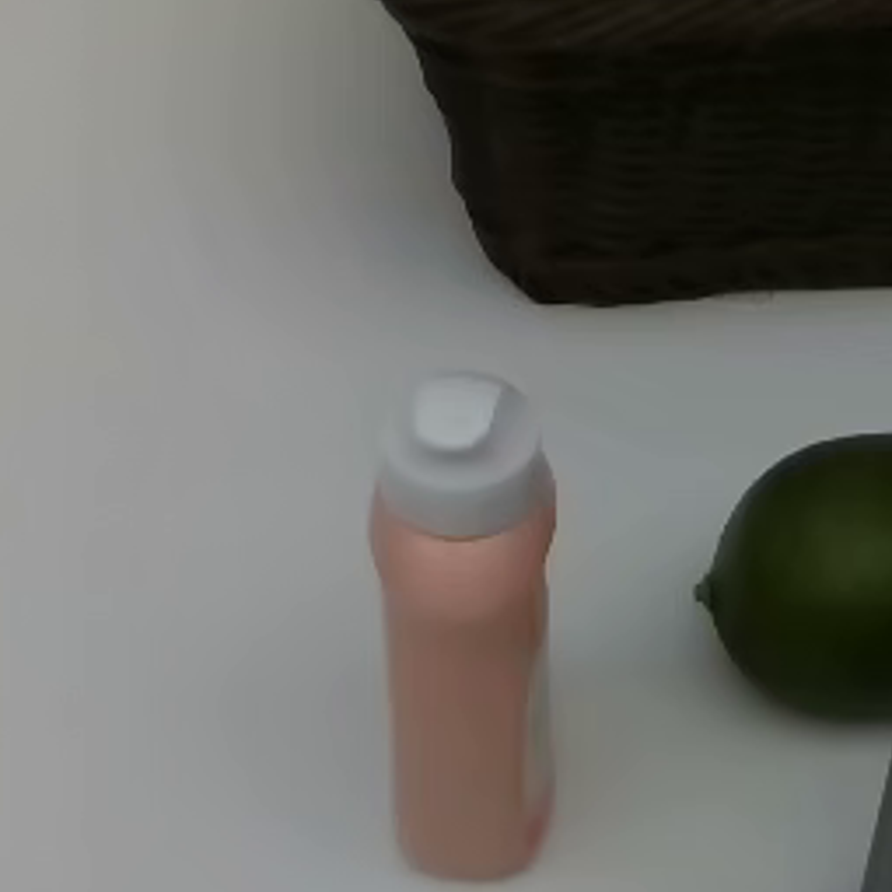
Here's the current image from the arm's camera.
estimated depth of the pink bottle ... 14.6 inches
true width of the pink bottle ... 1.1 inches
